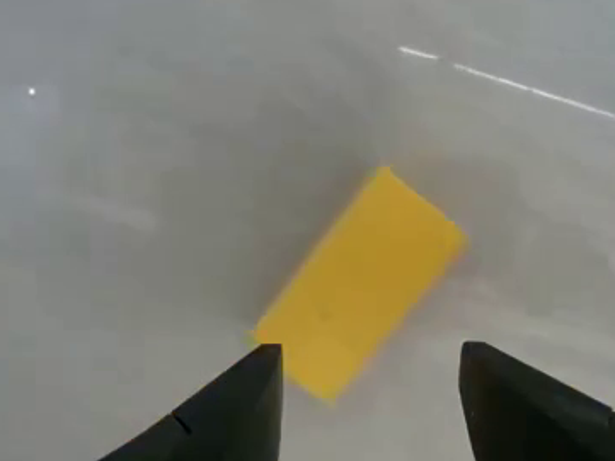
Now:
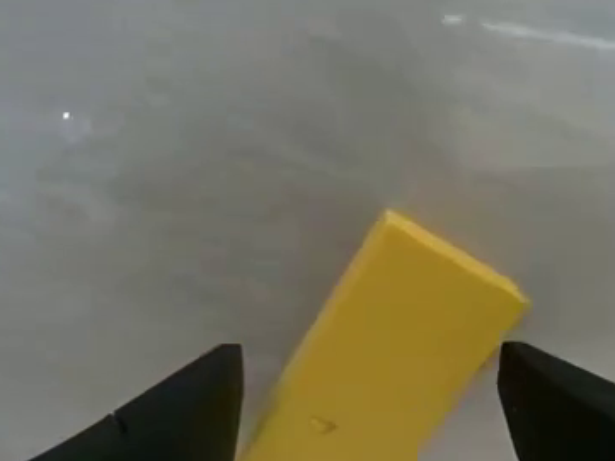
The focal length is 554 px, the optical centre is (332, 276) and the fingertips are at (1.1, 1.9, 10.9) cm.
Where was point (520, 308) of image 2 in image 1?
[462, 246]
